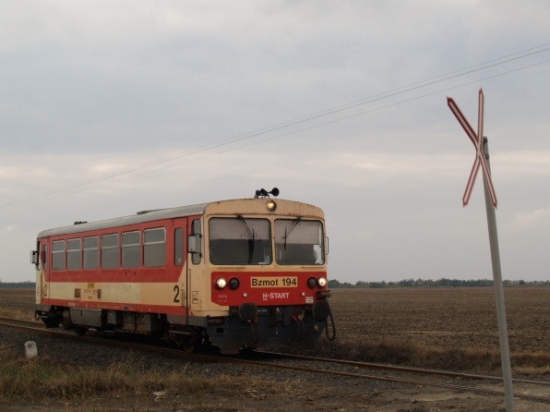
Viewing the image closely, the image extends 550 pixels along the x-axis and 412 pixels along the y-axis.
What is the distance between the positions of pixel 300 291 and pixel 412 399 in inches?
220

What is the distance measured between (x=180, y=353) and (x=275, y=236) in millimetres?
3370

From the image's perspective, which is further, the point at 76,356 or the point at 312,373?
the point at 76,356

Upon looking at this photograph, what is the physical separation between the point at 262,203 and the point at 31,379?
5.78m

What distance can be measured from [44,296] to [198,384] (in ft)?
45.8

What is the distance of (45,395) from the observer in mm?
10290

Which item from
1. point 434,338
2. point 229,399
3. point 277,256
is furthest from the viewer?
point 434,338

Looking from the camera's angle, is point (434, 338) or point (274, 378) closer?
point (274, 378)

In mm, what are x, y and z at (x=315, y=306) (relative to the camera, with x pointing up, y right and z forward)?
(-2135, 859, 14977)

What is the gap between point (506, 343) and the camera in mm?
5326

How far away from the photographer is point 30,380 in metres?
10.9

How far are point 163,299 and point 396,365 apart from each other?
16.8 feet

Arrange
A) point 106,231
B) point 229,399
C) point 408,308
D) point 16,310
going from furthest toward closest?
point 408,308
point 16,310
point 106,231
point 229,399

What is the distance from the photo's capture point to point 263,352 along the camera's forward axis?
17.0 m

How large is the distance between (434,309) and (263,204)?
36083 millimetres

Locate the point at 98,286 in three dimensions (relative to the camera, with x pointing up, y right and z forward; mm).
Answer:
(-2105, -4585, 18702)

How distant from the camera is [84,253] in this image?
19541mm

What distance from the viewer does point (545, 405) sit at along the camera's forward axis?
863 centimetres

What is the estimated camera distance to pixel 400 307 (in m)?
50.9

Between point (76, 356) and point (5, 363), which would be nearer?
point (5, 363)

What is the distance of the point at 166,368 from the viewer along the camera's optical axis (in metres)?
13.8

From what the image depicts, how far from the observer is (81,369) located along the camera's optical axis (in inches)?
479

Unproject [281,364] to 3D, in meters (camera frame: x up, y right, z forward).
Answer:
(-3.08, 0.14, 13.76)
